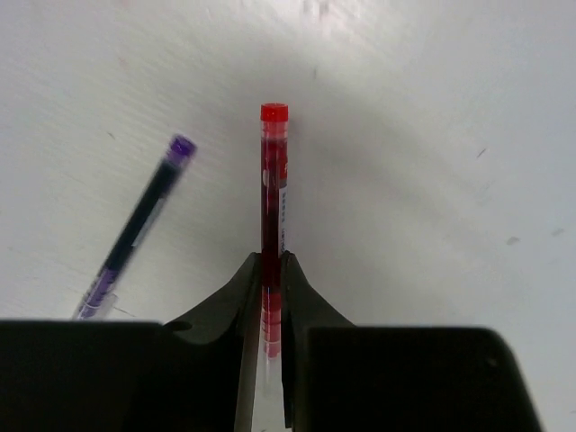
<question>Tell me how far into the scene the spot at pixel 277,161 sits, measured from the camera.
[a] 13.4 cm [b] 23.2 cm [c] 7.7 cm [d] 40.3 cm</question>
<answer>a</answer>
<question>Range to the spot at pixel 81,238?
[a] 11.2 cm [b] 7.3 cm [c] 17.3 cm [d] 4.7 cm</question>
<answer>c</answer>
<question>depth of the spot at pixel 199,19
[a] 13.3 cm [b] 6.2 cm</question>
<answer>a</answer>
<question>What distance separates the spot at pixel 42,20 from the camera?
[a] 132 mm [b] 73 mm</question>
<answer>a</answer>
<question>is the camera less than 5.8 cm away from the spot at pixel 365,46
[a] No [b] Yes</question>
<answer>a</answer>
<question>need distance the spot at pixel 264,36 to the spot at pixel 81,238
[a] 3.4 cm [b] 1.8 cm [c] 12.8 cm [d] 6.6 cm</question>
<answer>c</answer>
